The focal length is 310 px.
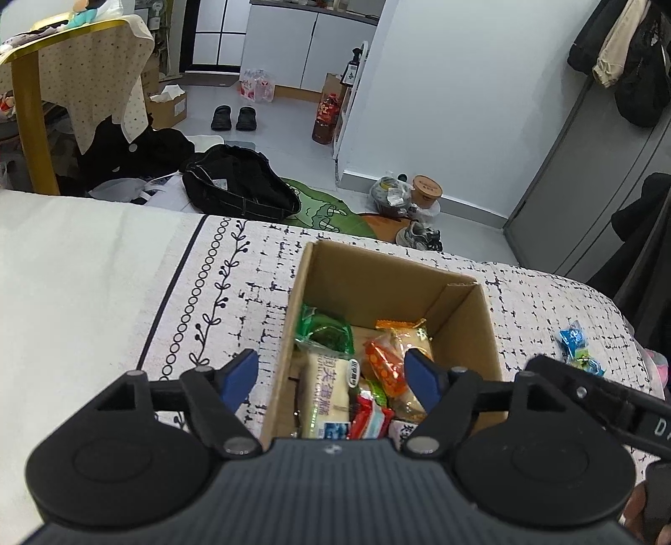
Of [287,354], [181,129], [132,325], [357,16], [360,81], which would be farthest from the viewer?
[357,16]

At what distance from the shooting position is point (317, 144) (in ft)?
5.21

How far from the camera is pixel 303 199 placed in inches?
47.96

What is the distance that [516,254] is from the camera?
1.38 meters

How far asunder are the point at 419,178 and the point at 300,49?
4.845 feet

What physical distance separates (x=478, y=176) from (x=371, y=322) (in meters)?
1.30

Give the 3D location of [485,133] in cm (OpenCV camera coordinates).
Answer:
(67.1, -63.9, 113.7)

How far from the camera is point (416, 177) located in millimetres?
1240

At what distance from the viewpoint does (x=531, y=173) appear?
1.24 metres

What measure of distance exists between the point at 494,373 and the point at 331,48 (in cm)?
235.1

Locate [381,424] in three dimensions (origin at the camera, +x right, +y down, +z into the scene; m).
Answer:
(0.036, 0.107, 0.211)

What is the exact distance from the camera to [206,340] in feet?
0.88

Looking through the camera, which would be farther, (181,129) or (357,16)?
(357,16)

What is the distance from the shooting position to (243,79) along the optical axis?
1854 millimetres

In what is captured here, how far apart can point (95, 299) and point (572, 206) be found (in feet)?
5.01

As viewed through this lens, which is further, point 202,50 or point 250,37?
point 202,50

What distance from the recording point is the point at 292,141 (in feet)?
5.11

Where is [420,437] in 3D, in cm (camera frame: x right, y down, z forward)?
(2.0, 3.6, 6.2)

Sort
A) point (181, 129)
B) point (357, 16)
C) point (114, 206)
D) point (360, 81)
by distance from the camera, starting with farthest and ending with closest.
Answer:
1. point (357, 16)
2. point (181, 129)
3. point (360, 81)
4. point (114, 206)

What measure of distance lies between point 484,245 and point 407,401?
1.33 m

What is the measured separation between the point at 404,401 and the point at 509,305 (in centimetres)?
24.4

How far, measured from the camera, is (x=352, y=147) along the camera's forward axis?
125.2 cm

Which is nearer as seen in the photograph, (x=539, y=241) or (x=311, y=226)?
(x=311, y=226)
